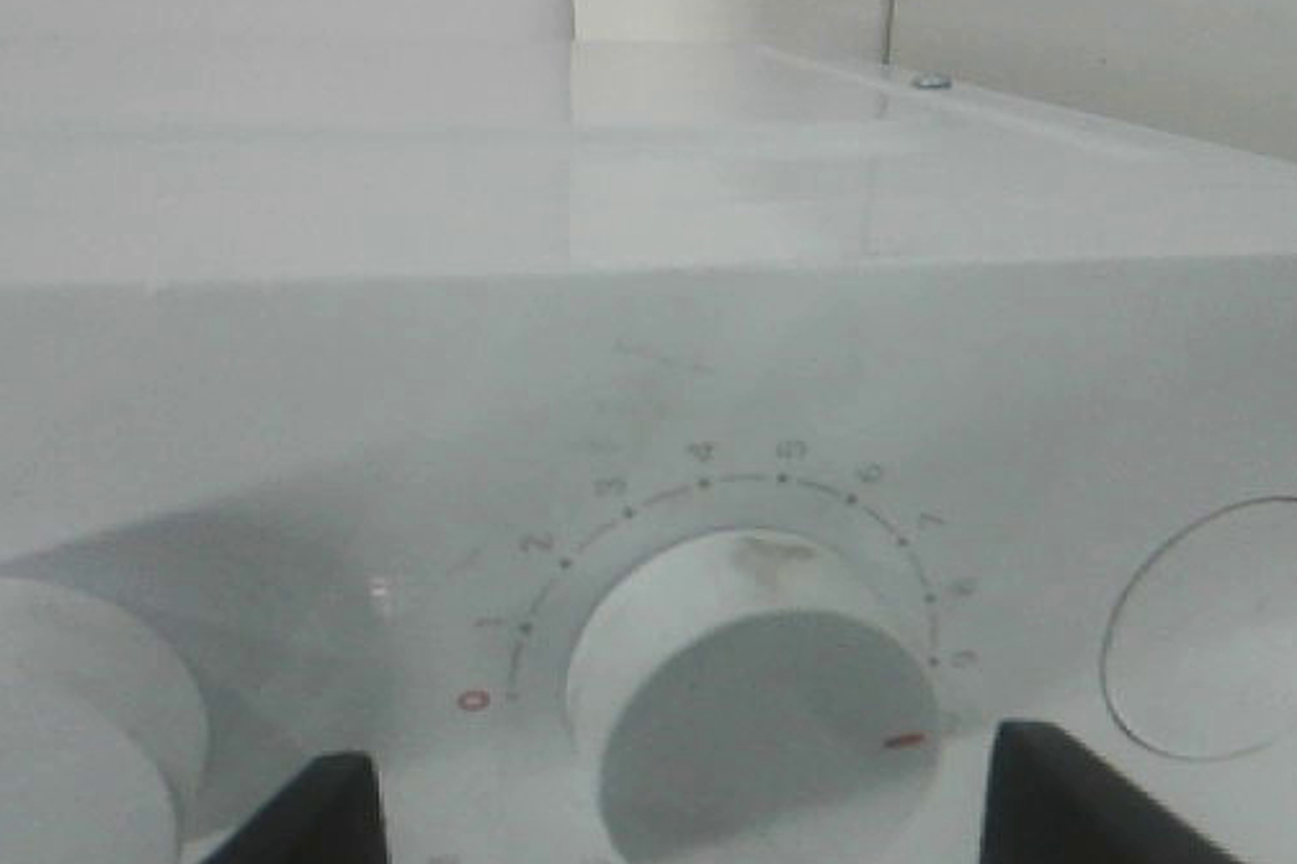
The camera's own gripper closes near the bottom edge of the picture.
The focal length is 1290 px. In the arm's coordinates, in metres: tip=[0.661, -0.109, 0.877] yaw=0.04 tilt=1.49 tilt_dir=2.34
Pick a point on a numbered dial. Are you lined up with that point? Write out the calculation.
Numbered dial: at (743, 713)
Going straight down, the gripper lands at: (655, 831)
Gap right in the image ≈ 0.002 m
Gap up in the image ≈ 0.011 m
Image right, in the arm's axes = (cos(yaw), sin(yaw)) = (cos(0.04), sin(0.04)) = (0.999, 0.040)
Image up, in the arm's axes = (-sin(yaw), cos(yaw)) = (-0.040, 0.999)
Move = gap right · image right + gap up · image up = 0.002 · (0.999, 0.040) + 0.011 · (-0.040, 0.999) = (0.002, 0.011) m
Goal = tip + move = (0.661, -0.109) + (0.002, 0.011) = (0.663, -0.098) m
Length of the move = √(0.002² + 0.011²) = 0.011 m
Lined up (within 0.02 m)? 0.011 < 0.02, so yes
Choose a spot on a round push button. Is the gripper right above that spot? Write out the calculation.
Round push button: at (1238, 628)
Going straight down, the gripper lands at: (655, 831)
Gap right in the image ≈ -0.010 m, ignoring height (the point only appears right of the landing spot because of the viewpoint)
Gap up in the image ≈ 0.028 m
Image right, in the arm's axes = (cos(yaw), sin(yaw)) = (cos(0.04), sin(0.04)) = (0.999, 0.040)
Image up, in the arm's axes = (-sin(yaw), cos(yaw)) = (-0.040, 0.999)
Move = gap right · image right + gap up · image up = -0.010 · (0.999, 0.040) + 0.028 · (-0.040, 0.999) = (-0.011, 0.028) m
Goal = tip + move = (0.661, -0.109) + (-0.011, 0.028) = (0.650, -0.081) m
Length of the move = √((-0.011)² + 0.028²) = 0.030 m
Lined up (within 0.02 m)? 0.030 ≥ 0.02, so no
